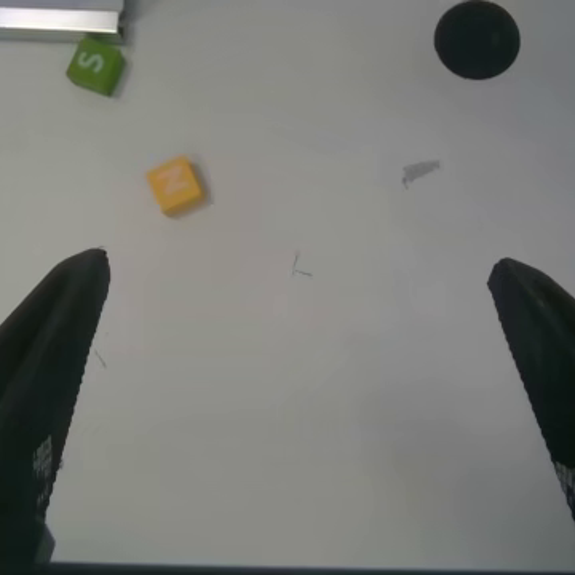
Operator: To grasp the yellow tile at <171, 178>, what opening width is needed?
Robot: It's about 2.9 cm across.
